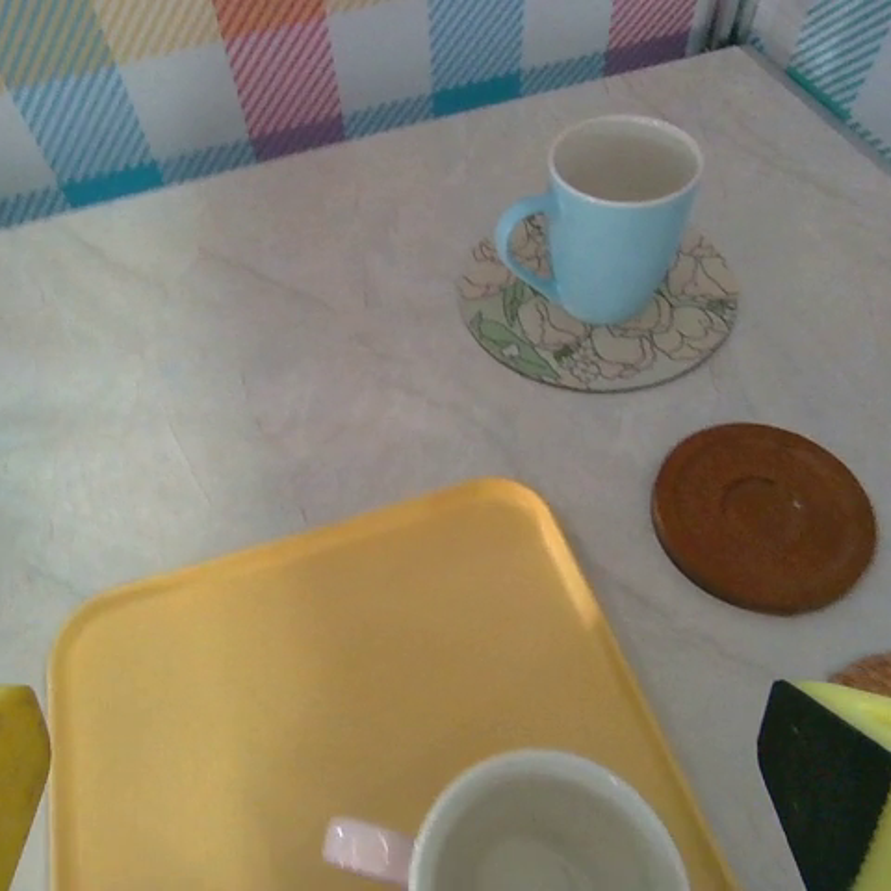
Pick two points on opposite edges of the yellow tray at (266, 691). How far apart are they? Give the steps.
Real span ~ 28.4 cm
Edge pixels: (51, 684), (635, 684)
Span in pixels = 635 - 51 = 584 px
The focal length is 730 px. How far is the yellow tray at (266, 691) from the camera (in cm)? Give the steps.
Distance from the camera = focal length * real span / span in pixels = 730 * 28.4 / 584 = 35.5 cm
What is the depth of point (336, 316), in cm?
50.1
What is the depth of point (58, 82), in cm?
57.9
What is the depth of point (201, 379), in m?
0.480
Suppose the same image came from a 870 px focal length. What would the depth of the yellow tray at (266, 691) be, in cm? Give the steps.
Distance from the camera = focal length * real span / span in pixels = 870 * 28.4 / 584 = 42.3 cm
